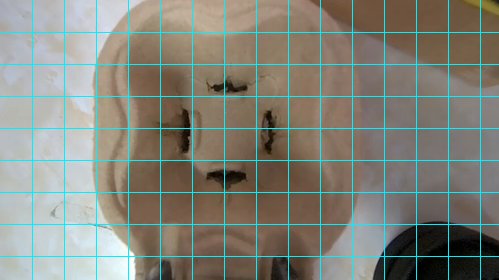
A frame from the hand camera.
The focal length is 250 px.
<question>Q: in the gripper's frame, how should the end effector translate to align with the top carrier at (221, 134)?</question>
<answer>2 mm right, 23 mm up</answer>
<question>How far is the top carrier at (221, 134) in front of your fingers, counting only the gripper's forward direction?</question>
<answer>roughly 62 mm</answer>
